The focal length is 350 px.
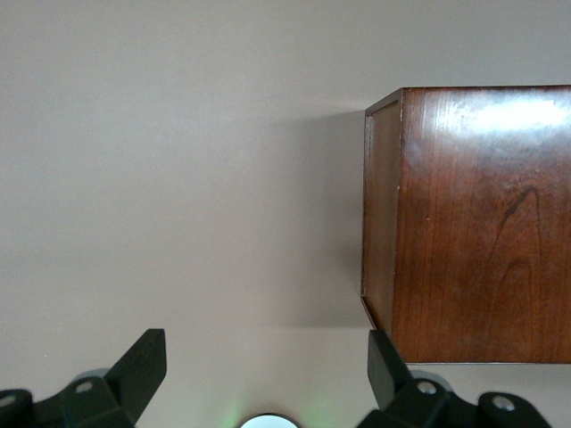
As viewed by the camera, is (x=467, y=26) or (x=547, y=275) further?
(x=467, y=26)

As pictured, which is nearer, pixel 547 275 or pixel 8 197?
pixel 547 275

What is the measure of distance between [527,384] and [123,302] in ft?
2.635

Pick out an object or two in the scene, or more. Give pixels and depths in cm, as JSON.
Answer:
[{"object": "box", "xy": [473, 223], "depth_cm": 41.0}]

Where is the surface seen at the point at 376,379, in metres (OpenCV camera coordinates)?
(0.034, 0.062, 0.133)

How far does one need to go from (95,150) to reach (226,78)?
26.7 centimetres

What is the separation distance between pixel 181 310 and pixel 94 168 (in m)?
0.308

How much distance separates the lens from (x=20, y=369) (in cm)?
69.2

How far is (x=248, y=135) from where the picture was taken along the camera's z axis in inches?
23.77

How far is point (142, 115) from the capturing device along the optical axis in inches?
23.67

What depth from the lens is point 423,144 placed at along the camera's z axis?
39.5cm

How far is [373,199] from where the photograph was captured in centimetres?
54.4

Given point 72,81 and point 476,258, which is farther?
point 72,81

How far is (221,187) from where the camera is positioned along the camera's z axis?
621 millimetres

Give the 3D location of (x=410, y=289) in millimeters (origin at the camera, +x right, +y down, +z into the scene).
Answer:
(151, 88, 426)

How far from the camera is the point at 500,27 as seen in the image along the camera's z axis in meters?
0.565

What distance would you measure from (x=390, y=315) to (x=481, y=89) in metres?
0.289

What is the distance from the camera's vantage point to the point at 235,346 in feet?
2.212
